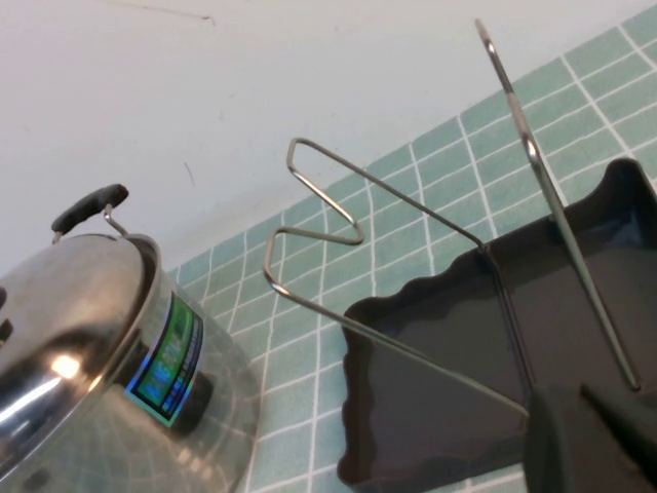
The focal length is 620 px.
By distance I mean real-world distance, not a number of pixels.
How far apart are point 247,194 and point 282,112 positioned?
104 millimetres

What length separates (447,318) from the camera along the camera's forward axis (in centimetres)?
40.8

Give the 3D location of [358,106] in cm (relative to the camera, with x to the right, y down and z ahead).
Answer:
(3.1, -14.7, 59.7)

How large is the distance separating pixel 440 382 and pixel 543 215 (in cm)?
14.1

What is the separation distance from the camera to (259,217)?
26.78 inches

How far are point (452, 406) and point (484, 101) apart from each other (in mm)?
326

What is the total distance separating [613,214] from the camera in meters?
0.386

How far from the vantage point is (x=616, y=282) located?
355 millimetres

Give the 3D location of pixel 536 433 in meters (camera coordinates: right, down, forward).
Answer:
(0.037, 0.031, 0.112)

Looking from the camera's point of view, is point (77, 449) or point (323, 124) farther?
point (323, 124)

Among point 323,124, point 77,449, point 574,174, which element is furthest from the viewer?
point 323,124

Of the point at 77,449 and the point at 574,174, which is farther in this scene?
the point at 574,174

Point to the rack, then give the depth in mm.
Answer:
(399, 349), 410 mm

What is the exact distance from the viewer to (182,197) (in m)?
0.669

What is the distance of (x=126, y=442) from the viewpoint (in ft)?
1.121

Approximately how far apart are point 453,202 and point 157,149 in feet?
1.020

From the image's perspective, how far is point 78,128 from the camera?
2.028 ft

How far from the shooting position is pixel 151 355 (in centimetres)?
35.8
